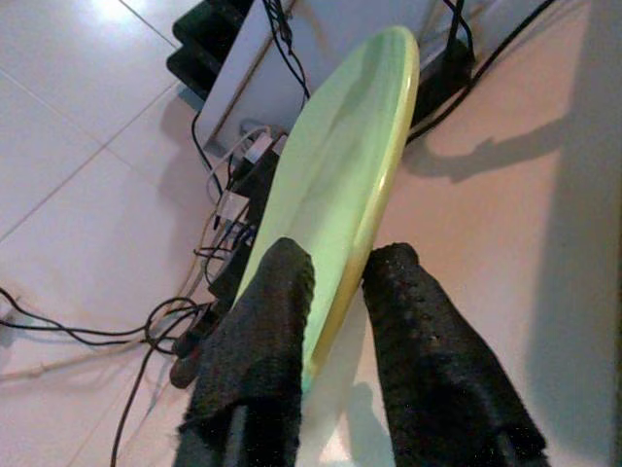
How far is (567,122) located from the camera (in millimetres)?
232

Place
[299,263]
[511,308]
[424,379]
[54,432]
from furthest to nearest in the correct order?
[54,432] > [511,308] > [299,263] > [424,379]

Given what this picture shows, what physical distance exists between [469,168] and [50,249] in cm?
63.9

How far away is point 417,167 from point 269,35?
0.292 m

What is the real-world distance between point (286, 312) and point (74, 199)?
72.4 centimetres

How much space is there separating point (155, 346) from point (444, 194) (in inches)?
20.78

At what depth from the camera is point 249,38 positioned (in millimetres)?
528

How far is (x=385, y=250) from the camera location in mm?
91

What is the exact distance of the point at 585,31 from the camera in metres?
0.276

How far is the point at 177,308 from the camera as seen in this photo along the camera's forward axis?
670mm

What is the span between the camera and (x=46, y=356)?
1.921 ft

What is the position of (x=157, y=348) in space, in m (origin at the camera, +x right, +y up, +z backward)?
(-0.243, -0.188, -0.626)

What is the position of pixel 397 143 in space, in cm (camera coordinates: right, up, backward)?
(2.2, 2.1, -9.3)

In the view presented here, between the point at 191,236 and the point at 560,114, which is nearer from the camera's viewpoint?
the point at 560,114

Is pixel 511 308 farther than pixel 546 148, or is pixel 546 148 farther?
pixel 546 148

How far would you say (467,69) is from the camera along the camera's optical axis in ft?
1.285

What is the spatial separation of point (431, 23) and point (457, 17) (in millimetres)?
66

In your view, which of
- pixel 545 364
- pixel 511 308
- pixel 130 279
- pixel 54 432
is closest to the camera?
pixel 545 364

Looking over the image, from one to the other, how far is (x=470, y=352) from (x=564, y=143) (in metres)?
0.213

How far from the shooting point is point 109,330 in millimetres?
628

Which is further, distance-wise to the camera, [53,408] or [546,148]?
[53,408]

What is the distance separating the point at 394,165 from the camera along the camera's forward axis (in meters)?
0.092

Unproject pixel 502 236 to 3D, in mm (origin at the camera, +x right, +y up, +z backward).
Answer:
(107, -2, -211)
